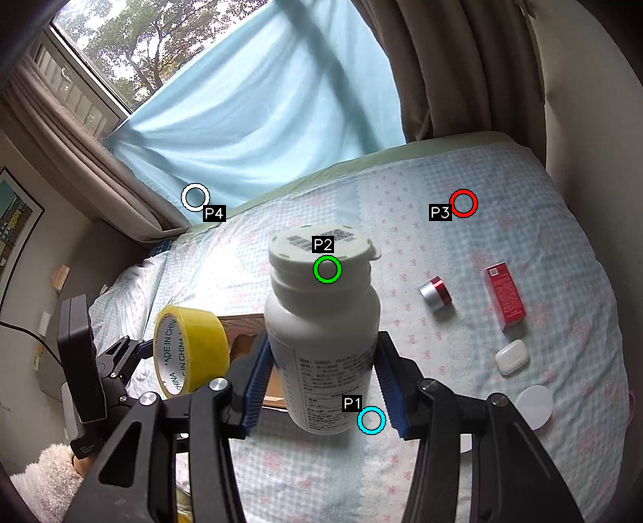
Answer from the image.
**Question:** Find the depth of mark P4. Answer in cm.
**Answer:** 111.8

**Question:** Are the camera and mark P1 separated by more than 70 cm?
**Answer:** No.

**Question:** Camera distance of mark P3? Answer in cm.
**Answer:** 43.7

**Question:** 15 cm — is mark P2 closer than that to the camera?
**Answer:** Yes.

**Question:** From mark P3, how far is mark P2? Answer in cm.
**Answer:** 48.4

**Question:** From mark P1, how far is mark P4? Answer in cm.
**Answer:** 123.6

